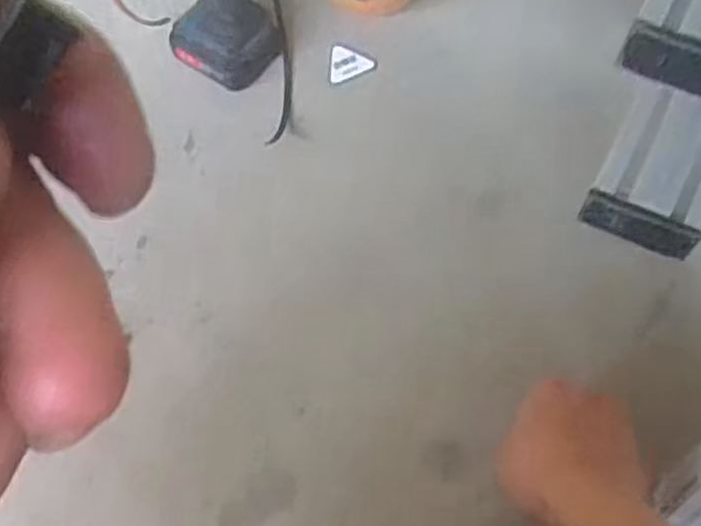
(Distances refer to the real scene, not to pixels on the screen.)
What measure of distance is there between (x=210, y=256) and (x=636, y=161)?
1.325 feet

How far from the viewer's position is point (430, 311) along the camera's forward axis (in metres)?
0.653

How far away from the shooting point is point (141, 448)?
588 mm

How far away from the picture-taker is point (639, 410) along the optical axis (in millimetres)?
576

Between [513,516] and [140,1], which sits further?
[140,1]

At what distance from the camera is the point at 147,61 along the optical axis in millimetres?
794

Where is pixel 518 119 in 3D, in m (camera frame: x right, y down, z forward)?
(0.151, -0.129, 0.714)

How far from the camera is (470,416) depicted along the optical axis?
603 millimetres

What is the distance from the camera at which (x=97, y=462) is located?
581 mm

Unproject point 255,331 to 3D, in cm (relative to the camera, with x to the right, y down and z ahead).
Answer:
(-7.8, 5.6, 64.1)

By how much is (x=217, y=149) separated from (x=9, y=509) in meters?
0.350

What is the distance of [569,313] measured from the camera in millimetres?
631

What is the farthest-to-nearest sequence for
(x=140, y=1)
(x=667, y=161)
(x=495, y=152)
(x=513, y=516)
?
1. (x=140, y=1)
2. (x=495, y=152)
3. (x=513, y=516)
4. (x=667, y=161)

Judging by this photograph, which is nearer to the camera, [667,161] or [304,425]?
[667,161]

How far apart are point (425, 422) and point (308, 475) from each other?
0.099m

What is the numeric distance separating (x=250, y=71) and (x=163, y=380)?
0.298 m

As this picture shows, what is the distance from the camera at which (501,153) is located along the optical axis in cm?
70.5

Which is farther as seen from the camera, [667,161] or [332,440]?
[332,440]

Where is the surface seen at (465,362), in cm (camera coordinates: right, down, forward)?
(9.1, 7.9, 62.6)

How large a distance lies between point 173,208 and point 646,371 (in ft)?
1.351

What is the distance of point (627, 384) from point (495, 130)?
0.834 feet

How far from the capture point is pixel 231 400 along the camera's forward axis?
0.611 m

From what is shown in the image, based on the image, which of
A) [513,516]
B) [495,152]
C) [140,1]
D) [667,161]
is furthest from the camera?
[140,1]
